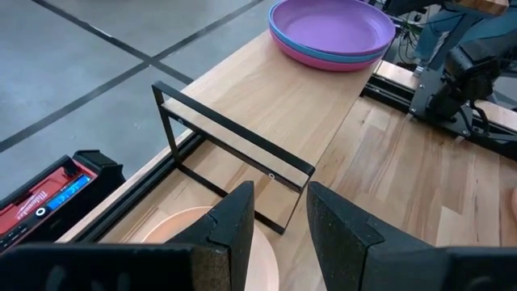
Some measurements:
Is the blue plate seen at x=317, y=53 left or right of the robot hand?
right

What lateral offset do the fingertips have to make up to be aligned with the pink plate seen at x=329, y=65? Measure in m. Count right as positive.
0.088

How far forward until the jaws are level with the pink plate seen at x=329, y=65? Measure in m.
0.298

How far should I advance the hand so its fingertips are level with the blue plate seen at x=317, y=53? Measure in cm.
29.2

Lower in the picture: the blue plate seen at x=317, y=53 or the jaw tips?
the jaw tips

